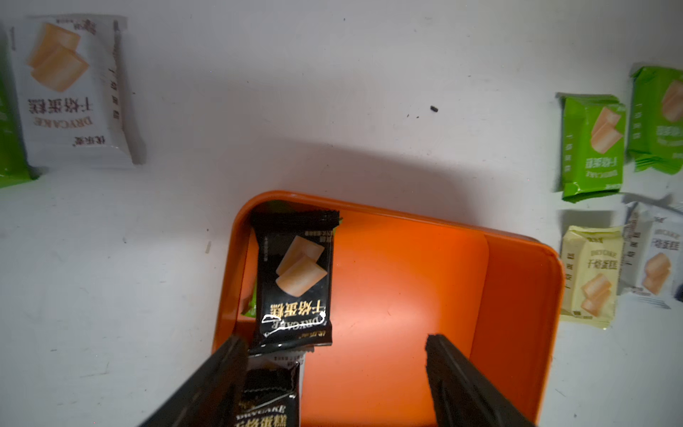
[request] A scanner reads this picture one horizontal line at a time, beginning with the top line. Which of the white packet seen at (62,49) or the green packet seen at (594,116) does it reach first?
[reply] The white packet.
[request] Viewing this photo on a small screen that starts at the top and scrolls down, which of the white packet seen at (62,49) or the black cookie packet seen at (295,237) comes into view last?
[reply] The black cookie packet.
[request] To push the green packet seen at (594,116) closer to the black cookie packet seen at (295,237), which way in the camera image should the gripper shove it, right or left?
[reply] Left.
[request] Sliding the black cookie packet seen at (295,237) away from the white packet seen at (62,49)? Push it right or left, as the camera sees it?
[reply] Right.
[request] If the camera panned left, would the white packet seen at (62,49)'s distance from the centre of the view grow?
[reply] No.
